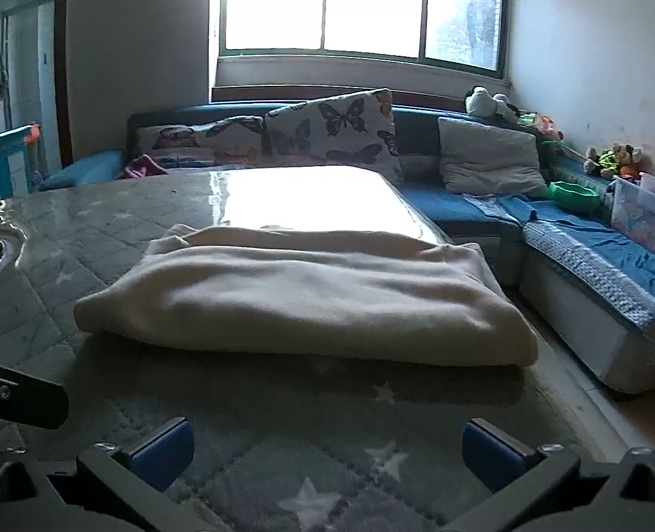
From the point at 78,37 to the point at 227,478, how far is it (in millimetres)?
2302

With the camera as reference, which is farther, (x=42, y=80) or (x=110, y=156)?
(x=42, y=80)

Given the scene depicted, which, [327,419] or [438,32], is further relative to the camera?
[438,32]

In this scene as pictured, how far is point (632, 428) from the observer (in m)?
0.973

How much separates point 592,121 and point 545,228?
1052 mm

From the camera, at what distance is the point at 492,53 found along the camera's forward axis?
8.740ft

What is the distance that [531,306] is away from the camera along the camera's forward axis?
1560 millimetres

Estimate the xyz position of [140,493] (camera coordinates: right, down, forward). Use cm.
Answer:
(-3.5, 4.1, 6.3)

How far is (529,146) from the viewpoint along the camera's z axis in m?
2.003

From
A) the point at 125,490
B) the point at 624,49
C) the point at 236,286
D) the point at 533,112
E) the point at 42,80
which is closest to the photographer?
the point at 125,490

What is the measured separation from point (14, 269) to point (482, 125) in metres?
2.137

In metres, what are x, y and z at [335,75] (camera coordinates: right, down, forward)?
(0.051, -1.238, 2.484)

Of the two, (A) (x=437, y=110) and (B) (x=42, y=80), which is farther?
(B) (x=42, y=80)

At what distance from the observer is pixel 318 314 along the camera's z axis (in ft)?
0.731

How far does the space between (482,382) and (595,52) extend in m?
2.484

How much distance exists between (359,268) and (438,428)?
14.2cm

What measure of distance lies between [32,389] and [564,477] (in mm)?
169

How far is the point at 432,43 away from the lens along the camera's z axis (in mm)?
2598

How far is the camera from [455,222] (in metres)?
1.534

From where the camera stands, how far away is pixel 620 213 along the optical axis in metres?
1.522

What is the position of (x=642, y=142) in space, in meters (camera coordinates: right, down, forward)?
(1.557, -0.686, 1.569)

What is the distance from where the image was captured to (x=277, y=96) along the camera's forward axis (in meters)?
2.208

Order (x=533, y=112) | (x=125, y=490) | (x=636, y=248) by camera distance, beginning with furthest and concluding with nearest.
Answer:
(x=533, y=112) > (x=636, y=248) > (x=125, y=490)
